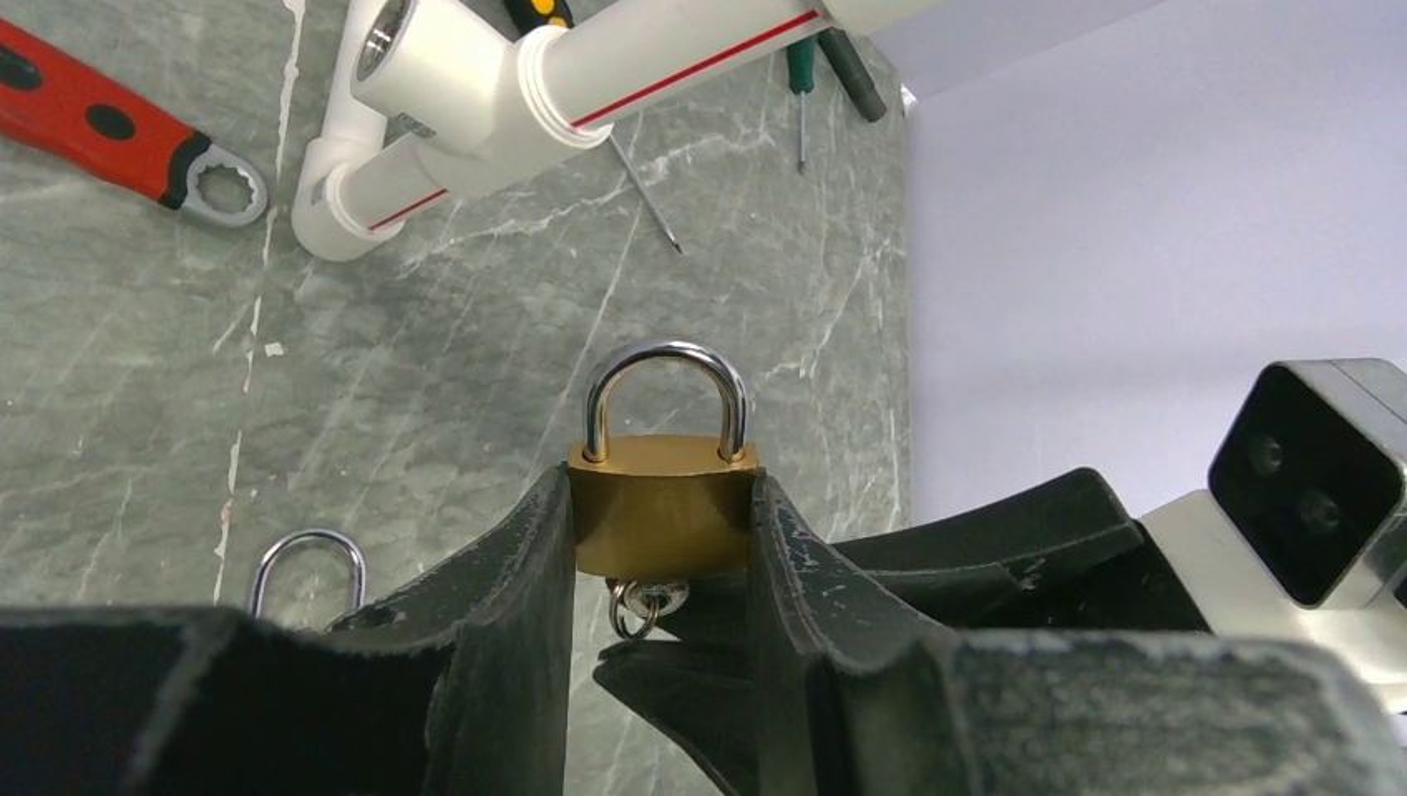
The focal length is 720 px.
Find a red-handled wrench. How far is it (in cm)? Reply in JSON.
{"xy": [75, 115], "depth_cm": 25.0}
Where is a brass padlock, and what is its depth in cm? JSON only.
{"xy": [661, 485], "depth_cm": 13.4}
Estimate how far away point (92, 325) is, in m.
0.26
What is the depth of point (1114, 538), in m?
0.17
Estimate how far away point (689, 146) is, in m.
0.52
